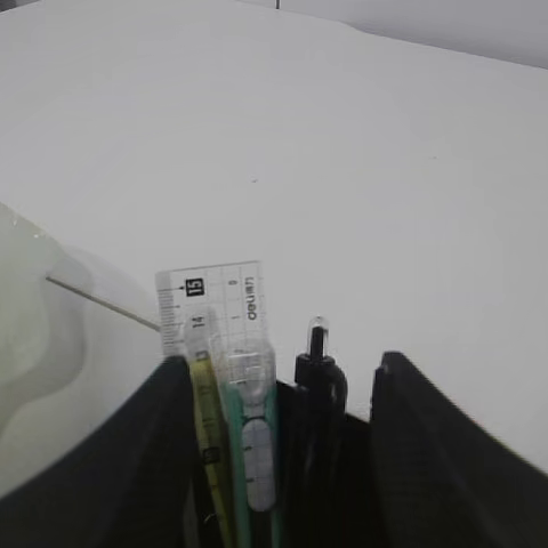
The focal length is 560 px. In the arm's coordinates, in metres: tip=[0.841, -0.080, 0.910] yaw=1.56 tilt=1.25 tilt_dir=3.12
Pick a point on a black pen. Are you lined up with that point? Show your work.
Black pen: pixel (319, 384)
Where the gripper would land if lowered vertically: (267, 505)
Gap right in the image: about 0.015 m
Gap up in the image: about 0.023 m
Image right, in the arm's axes = (cos(yaw), sin(yaw)) = (cos(1.56), sin(1.56)) = (0.011, 1.000)
Image up, in the arm's axes = (-sin(yaw), cos(yaw)) = (-1.000, 0.011)
Move = gap right * image right + gap up * image up = 0.015 * (0.011, 1.000) + 0.023 * (-1.000, 0.011) = (-0.023, 0.015) m
Goal = tip + move = (0.841, -0.080) + (-0.023, 0.015) = (0.818, -0.065) m
Distance to move = sqrt((-0.023)^2 + 0.015^2) = 0.027 m
Lined up (within 0.02 m)? 0.027 >= 0.02, so no
